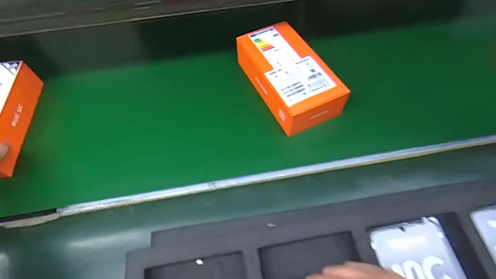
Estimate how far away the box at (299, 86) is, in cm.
46.6
